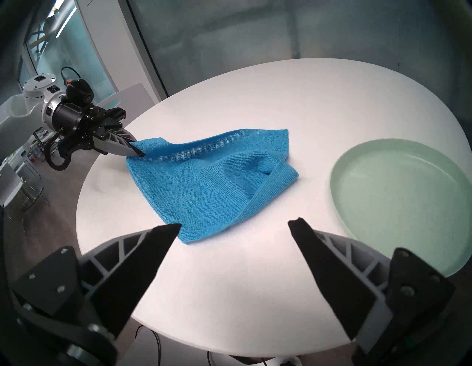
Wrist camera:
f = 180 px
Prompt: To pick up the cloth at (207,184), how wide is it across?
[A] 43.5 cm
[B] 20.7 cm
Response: [B] 20.7 cm

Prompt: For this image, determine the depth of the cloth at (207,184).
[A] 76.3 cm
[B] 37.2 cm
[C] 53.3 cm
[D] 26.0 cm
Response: [D] 26.0 cm

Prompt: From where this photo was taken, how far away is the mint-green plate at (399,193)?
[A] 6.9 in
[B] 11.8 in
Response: [A] 6.9 in

